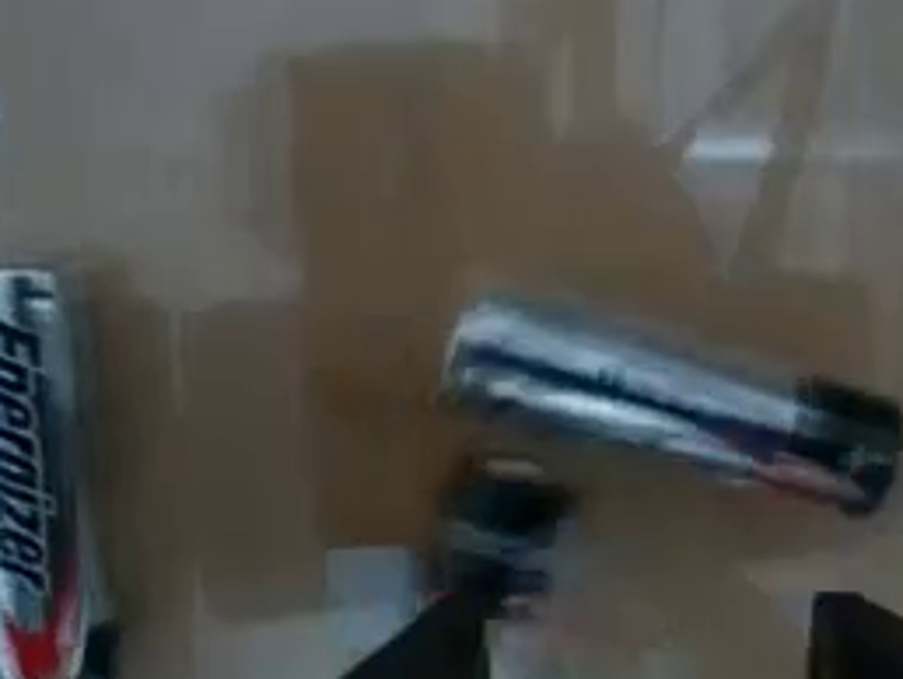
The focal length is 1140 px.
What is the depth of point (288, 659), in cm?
13.3
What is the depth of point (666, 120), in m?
0.12
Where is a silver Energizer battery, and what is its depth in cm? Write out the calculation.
Pixel: (547, 362)
Endpoints: (453, 339), (896, 459)
Size in pixels = sqrt((896 - 453)**2 + (459 - 339)**2) = 459 px
Real size ~ 5.1 cm
Distance = focal length * real size / size in pixels = 1140 * 5.1 / 459 = 12.7 cm
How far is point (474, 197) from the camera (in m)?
0.12
